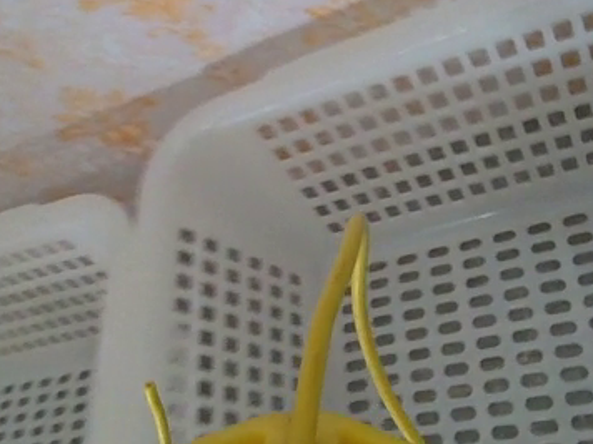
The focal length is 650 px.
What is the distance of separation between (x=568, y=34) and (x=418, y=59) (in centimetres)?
5.5

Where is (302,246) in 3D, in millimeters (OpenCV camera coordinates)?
(3, 12, 324)

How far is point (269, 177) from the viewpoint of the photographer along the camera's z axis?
29.9 cm

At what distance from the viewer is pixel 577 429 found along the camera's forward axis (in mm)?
255

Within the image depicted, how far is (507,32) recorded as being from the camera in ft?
0.770

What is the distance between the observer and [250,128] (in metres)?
0.278

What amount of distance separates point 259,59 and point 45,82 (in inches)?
3.98

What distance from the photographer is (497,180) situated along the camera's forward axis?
294 mm

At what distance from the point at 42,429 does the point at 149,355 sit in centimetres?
18.6

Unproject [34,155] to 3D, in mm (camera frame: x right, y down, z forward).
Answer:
(-143, -36, 354)

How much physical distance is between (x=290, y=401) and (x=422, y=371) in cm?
6.1

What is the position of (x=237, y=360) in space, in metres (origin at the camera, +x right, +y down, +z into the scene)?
(-0.025, 0.058, 0.276)

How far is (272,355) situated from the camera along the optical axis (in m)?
0.298

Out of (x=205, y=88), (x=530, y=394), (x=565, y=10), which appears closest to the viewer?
(x=565, y=10)

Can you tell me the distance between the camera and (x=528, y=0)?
22.6 centimetres

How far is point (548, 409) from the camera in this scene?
0.859 feet

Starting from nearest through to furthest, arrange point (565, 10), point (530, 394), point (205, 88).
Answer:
point (565, 10) < point (530, 394) < point (205, 88)

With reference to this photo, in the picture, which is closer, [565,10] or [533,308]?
[565,10]

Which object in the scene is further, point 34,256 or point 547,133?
point 34,256

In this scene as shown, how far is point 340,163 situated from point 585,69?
0.355 feet

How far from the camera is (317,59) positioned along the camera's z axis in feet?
0.859

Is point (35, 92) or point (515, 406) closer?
point (515, 406)

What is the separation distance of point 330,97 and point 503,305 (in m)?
0.119
